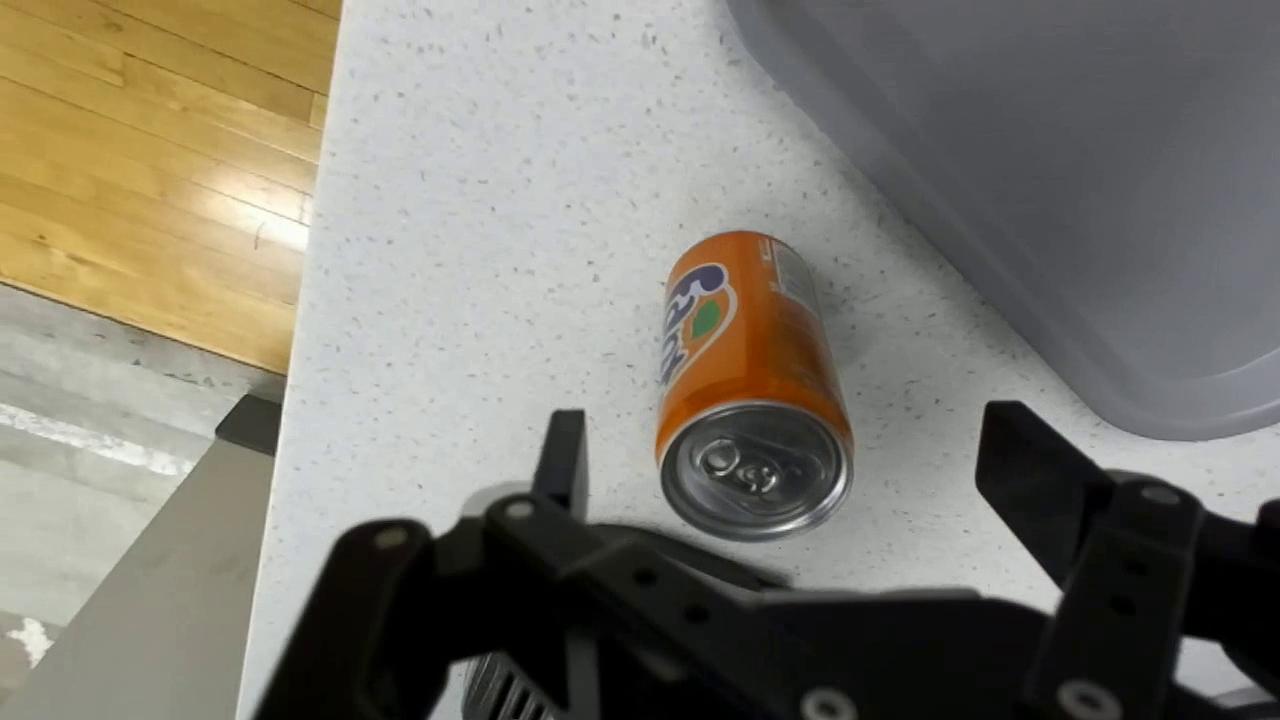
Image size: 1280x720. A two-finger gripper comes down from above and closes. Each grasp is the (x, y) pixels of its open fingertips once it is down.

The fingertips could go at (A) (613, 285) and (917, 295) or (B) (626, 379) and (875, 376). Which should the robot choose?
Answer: B

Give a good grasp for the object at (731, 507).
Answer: [[629, 416], [876, 399]]

